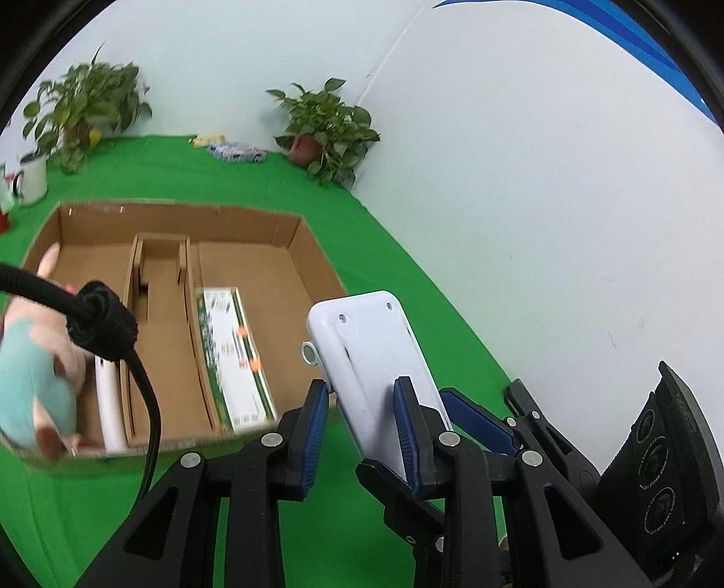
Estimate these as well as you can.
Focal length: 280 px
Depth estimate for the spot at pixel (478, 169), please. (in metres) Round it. 0.61 m.
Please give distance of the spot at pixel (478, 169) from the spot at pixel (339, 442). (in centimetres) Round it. 70 cm.
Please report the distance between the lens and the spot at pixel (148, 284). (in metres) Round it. 0.27 m.
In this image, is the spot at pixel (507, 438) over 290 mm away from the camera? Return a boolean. False
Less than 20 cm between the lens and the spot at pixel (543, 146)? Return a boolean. False
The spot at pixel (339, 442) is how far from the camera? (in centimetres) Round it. 30 cm.
